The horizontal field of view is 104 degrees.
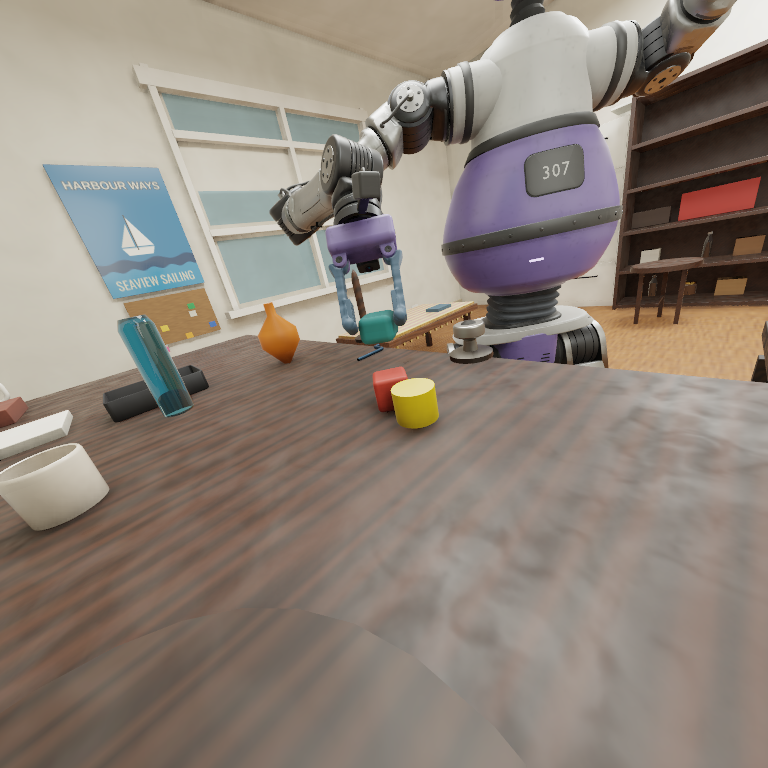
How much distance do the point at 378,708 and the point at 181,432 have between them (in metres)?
0.44

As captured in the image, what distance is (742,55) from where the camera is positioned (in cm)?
209.8

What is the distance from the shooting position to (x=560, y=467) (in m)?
0.23

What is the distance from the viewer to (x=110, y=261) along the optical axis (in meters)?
2.09

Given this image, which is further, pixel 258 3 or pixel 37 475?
pixel 258 3

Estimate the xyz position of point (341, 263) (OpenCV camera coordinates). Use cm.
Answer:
(-5.4, -15.4, 37.8)

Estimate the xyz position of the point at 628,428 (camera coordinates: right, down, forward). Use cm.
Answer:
(20.7, 3.8, 25.0)

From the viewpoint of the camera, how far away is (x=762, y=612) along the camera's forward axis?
0.417 feet

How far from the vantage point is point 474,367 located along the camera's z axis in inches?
17.25

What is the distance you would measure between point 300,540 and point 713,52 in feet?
15.13

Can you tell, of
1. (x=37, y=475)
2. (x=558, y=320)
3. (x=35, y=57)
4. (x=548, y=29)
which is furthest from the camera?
(x=35, y=57)

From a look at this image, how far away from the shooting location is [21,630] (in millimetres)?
188

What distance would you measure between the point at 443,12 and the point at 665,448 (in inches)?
175.92

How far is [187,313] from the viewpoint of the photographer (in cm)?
244.6

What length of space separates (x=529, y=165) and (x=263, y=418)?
2.291 ft

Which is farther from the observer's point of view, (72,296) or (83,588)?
(72,296)

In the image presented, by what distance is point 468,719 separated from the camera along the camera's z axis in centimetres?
9.8

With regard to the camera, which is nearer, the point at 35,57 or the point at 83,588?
the point at 83,588

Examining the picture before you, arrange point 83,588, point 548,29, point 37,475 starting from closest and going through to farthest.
point 83,588, point 37,475, point 548,29

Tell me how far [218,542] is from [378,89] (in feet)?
15.41

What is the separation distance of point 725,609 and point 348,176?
19.01 inches

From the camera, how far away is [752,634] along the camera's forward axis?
0.399 ft

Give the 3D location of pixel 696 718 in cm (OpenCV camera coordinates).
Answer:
(11.1, 11.8, 10.5)
